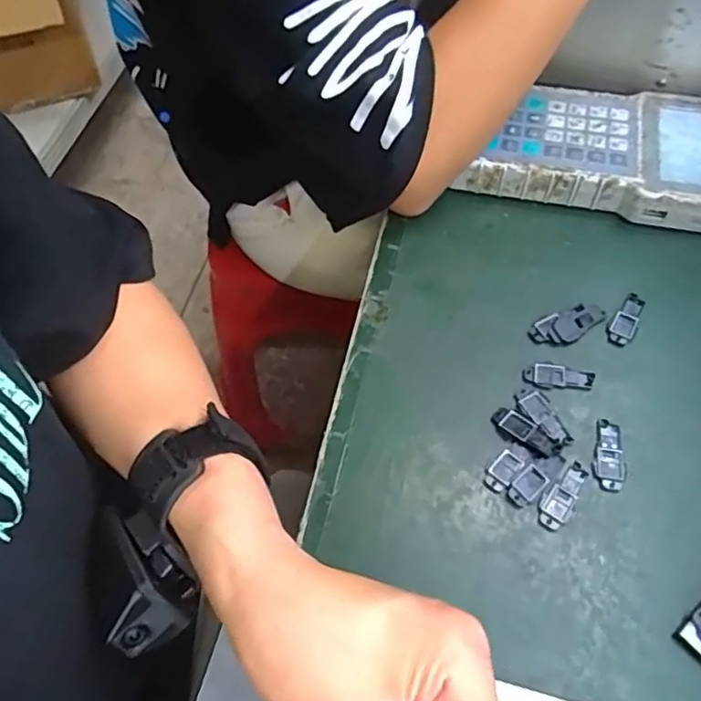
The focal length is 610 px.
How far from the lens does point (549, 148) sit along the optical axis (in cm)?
42.1

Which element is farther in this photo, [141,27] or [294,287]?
[294,287]

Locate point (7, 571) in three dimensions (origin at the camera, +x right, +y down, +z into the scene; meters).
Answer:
(-0.125, 0.081, 0.220)

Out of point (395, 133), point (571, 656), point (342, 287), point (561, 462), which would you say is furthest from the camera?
point (342, 287)

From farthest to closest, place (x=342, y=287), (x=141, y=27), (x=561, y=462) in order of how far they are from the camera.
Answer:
1. (x=342, y=287)
2. (x=141, y=27)
3. (x=561, y=462)

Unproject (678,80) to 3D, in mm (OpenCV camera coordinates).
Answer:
(240, -197, 443)

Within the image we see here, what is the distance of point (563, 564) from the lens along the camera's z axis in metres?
0.306

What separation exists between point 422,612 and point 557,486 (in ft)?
0.477

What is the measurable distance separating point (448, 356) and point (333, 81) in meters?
0.180

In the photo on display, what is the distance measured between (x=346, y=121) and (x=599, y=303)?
19.5 cm

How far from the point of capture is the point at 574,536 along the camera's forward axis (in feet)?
1.024

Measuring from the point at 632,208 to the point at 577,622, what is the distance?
266mm

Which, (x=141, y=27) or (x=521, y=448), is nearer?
(x=521, y=448)

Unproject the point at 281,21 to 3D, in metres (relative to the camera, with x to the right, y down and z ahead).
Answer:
(-0.042, -0.198, 0.365)

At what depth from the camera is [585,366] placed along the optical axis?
0.361m

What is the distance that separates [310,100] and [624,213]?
0.224 metres

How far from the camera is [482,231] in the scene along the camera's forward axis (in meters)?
0.423

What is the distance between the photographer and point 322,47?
0.360 meters

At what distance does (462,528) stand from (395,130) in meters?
0.234

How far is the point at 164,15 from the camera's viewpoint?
0.500 metres

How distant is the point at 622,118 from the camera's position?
0.429 meters

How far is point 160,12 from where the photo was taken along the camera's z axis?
50.5 centimetres
